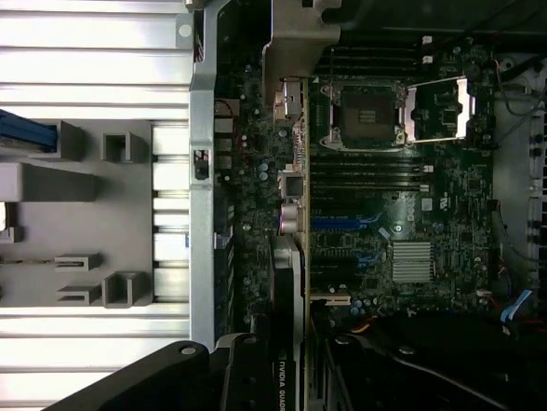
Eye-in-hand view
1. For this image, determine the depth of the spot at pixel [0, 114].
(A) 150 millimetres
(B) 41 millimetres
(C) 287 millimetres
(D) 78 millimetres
(C) 287 millimetres
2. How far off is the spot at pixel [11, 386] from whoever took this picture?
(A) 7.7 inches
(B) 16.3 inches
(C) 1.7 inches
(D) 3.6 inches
(B) 16.3 inches
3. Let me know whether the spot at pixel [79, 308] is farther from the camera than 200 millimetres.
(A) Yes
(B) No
(A) Yes
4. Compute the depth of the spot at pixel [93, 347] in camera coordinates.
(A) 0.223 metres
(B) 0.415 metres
(B) 0.415 metres
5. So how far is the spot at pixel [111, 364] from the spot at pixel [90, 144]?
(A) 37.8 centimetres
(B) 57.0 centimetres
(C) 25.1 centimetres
(C) 25.1 centimetres
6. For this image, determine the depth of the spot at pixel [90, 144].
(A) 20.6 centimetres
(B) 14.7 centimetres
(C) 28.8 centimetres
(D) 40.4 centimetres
(D) 40.4 centimetres
